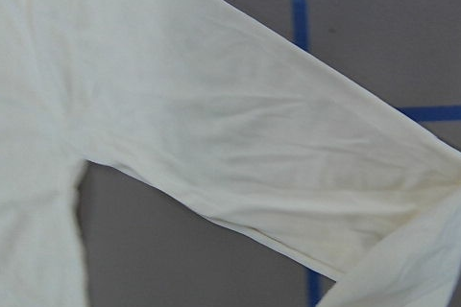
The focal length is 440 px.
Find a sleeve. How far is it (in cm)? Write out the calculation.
Location: (182, 94)
Edge pixels: (38, 35), (450, 297)
Size in pixels = sqrt((450 - 38)**2 + (297 - 35)**2) = 488 px
Real size ~ 35.4 cm
Depth = focal length * real size / size in pixels = 440 * 35.4 / 488 = 31.9 cm
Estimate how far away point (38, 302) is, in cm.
36.7
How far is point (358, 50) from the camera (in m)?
0.308
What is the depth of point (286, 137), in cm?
31.5
